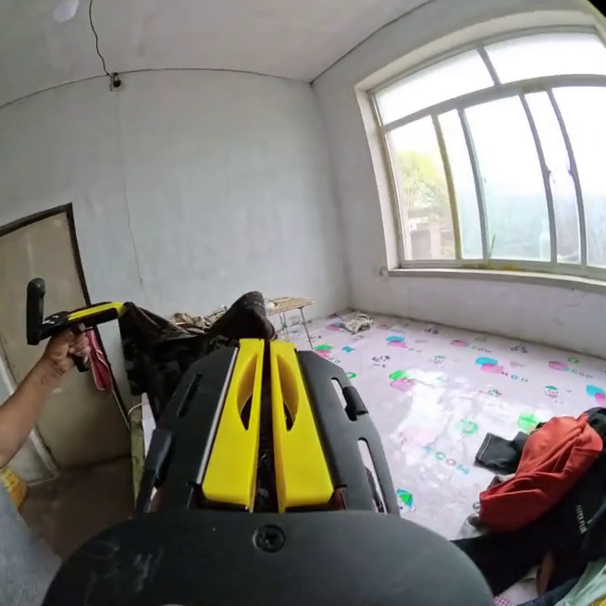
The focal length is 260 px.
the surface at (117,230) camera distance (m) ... 2.23
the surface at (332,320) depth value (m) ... 3.58
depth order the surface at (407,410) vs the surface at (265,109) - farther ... surface at (265,109)
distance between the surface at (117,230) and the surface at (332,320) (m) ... 2.85
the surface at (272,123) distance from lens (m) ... 3.02
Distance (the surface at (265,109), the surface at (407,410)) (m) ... 3.66
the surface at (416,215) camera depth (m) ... 3.11
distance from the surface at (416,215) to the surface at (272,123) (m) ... 2.15
